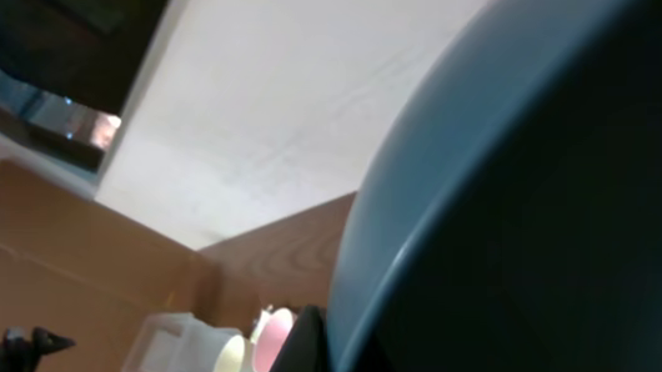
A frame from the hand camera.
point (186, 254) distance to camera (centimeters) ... 135.2
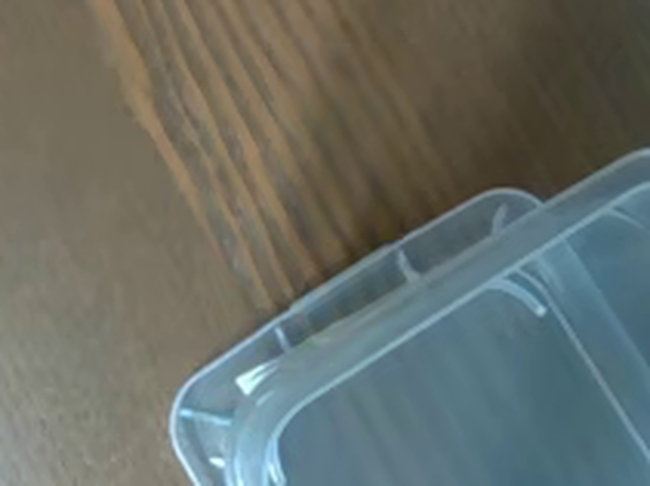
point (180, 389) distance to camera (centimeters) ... 30.6
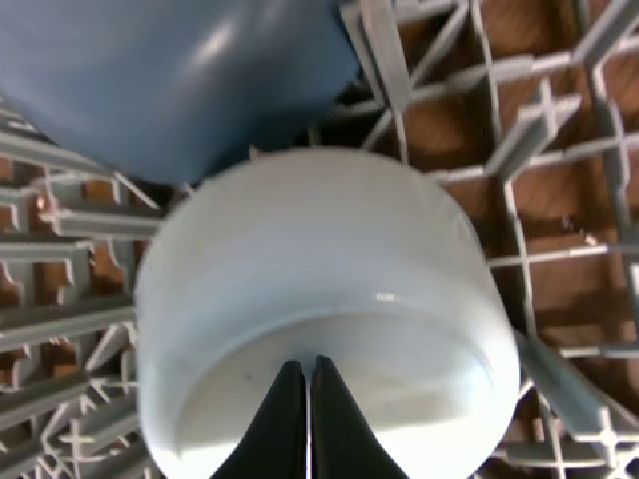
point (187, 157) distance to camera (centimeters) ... 16.3
